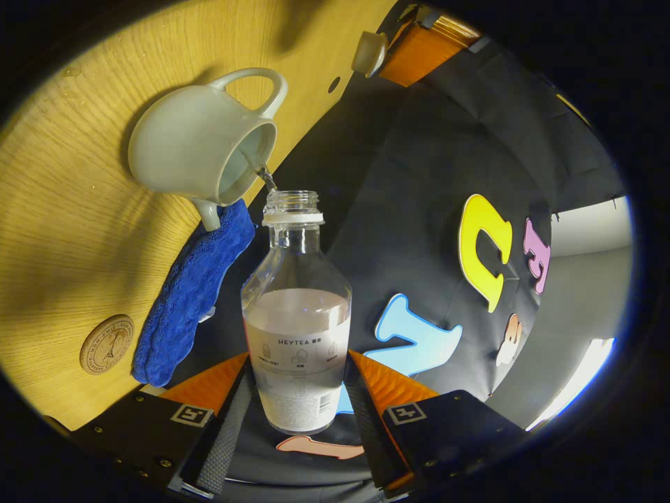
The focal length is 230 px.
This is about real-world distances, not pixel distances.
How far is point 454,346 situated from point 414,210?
41.3 centimetres

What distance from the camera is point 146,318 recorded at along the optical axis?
178mm

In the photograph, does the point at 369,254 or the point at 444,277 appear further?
the point at 444,277

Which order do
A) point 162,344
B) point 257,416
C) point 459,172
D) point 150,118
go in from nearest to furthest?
point 150,118
point 162,344
point 257,416
point 459,172

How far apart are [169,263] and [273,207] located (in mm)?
181

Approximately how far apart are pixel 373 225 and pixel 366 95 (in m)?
0.424

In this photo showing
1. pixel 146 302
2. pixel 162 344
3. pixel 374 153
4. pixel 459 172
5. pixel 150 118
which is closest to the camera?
pixel 150 118

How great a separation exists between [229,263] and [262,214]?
12.6 centimetres

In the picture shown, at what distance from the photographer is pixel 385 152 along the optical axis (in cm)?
48.7

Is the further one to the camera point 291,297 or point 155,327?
point 155,327

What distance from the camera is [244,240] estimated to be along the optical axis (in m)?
0.341

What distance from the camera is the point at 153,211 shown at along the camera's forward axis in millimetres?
133

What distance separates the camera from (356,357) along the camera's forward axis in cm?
12.6

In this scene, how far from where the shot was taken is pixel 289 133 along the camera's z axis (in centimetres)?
34.8

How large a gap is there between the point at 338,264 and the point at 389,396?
1.081ft

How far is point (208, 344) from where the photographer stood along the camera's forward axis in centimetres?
32.0

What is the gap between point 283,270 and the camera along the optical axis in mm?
102

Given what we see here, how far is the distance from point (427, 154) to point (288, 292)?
61.5 cm

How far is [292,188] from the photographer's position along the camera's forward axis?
406mm

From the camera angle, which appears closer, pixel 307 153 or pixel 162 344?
pixel 162 344

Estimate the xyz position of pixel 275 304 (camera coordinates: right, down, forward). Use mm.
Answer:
(-27, 28, 95)

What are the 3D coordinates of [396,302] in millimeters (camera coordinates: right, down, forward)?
(130, 118, 433)

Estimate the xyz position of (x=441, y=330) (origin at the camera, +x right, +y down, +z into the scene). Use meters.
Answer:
(0.271, 0.214, 0.468)
